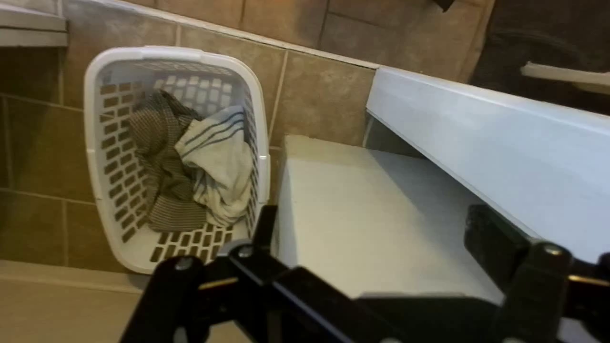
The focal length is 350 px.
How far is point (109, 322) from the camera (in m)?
1.03
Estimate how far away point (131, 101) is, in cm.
90.3
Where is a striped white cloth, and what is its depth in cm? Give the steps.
Location: (212, 148)
Endpoints: (205, 118), (240, 216)
Apparent size = √((240 − 205)² + (216 − 118)²) = 104 px
Physical size ≈ 30.1 cm
Distance = focal length × physical size / apparent size = 350 × 30.1 / 104 = 101.3 cm
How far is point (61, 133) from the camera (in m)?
1.01
